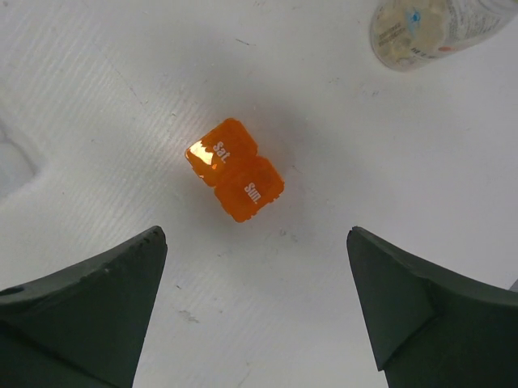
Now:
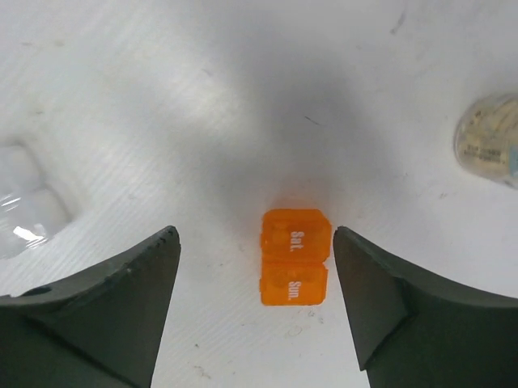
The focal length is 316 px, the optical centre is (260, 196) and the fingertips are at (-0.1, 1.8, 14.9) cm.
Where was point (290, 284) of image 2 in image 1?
[246, 190]
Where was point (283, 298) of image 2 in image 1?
[251, 205]
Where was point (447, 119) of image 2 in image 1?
[360, 24]
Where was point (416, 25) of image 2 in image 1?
out of view
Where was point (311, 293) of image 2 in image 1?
[269, 185]
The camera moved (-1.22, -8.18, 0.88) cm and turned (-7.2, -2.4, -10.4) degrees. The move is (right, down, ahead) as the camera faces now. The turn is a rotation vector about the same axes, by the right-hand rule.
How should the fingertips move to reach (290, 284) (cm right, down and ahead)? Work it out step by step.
In image 1: (246, 190)
Lens distortion: small
Without the rotation = (246, 190) rotated by (7.2, 2.4, 10.4) degrees = (264, 149)
Parallax in y = 149 - 284 = -135 px
Pixels from centre = 149 - 196 = -47 px
Depth = (focal length * move down - pixels from centre * move ahead) / parallax = (316 * (-8.18) - (-47) * 0.88) / (-135) = (-2584.88 - (-41.36)) / (-135) = -2543.52 / (-135) = 18.8 cm
Right of the camera = (x - centre x) * depth / focal length = (290 - 260) * 18.8 / 316 = 1.8 cm
Down from the camera = (y - centre y) * depth / focal length = (284 - 196) * 18.8 / 316 = 5.2 cm
From the fingertips = (right, down, depth) - fingertips = (1.8, 5.2, 18.8) - (-0.1, 1.8, 14.9) = (1.9, 3.4, 3.9) cm
Would closing now pinch that exact spot? no
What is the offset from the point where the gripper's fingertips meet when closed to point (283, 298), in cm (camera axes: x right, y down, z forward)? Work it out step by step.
In image 1: (251, 205)
Lens distortion: small
Without the rotation = (251, 205) rotated by (7.2, 2.4, 10.4) degrees = (266, 165)
Parallax in y = 165 - 298 = -133 px
Pixels from centre = 165 - 196 = -31 px
Depth = (focal length * move down - pixels from centre * move ahead) / parallax = (316 * (-8.18) - (-31) * 0.88) / (-133) = (-2584.88 - (-27.28)) / (-133) = -2557.6 / (-133) = 19.2 cm
Right of the camera = (x - centre x) * depth / focal length = (283 - 260) * 19.2 / 316 = 1.4 cm
Down from the camera = (y - centre y) * depth / focal length = (298 - 196) * 19.2 / 316 = 6.2 cm
From the fingertips = (right, down, depth) - fingertips = (1.4, 6.2, 19.2) - (-0.1, 1.8, 14.9) = (1.5, 4.4, 4.3) cm
Would closing now pinch that exact spot? no
